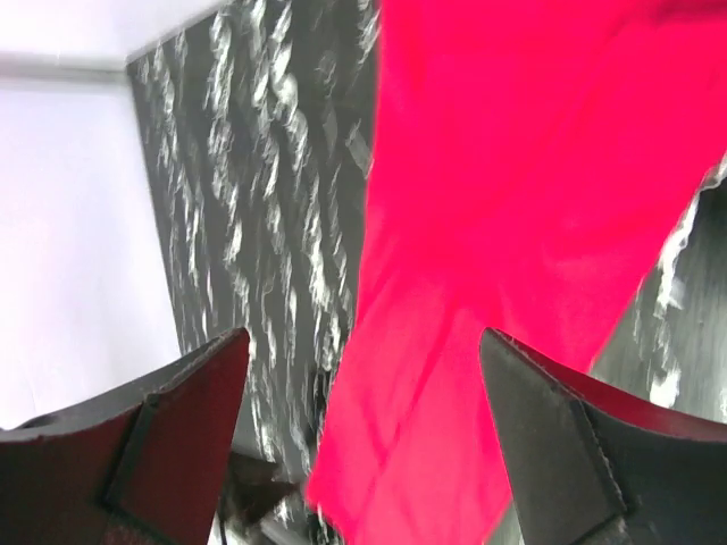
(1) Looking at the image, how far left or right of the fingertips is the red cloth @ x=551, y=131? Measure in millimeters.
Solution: 120 millimeters to the right
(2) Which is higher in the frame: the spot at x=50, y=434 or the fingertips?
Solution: the fingertips
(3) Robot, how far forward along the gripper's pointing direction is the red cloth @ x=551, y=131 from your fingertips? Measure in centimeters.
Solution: 17 centimeters
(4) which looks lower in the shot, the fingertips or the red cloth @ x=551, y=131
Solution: the fingertips
